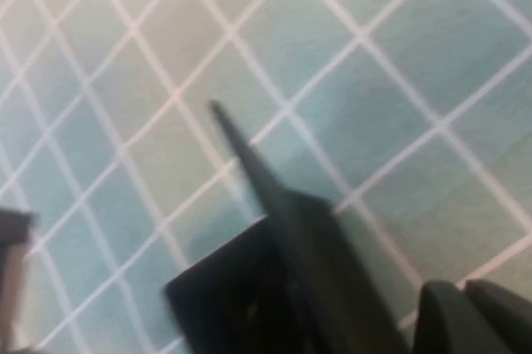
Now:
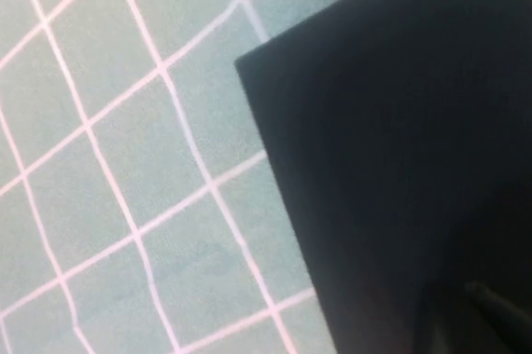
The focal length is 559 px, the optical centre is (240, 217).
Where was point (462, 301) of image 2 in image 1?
on the gripper
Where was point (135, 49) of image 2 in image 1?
[100, 259]
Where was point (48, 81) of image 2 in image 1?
[43, 284]
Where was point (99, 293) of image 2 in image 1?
out of view
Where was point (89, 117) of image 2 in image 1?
[70, 310]
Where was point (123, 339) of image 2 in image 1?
out of view
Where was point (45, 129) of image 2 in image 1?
[41, 321]
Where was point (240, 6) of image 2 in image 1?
[163, 228]
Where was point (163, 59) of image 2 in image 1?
[118, 265]
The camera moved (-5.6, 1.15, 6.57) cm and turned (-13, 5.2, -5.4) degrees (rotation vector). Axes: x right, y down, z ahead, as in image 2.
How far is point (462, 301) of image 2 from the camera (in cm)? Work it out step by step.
Same point in image 1: it moves with the camera, so can't triangulate
Depth ~ 10.7 cm
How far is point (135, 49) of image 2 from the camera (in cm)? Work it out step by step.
Same point in image 1: (100, 259)
Lens distortion: small
With the camera's turn undone = (100, 259) rotated by (13, -5.2, 5.4) degrees = (45, 114)
Shift in x = 45 - 135 = -90 px
Pixels from centre = 45 - 240 = -195 px
Depth = (focal length * move right - pixels from centre * move ahead) / shift = (559 * (-5.6) - (-195) * 6.57) / (-90) = (-3130.4 - (-1281.15)) / (-90) = -1849.25 / (-90) = 20.5 cm
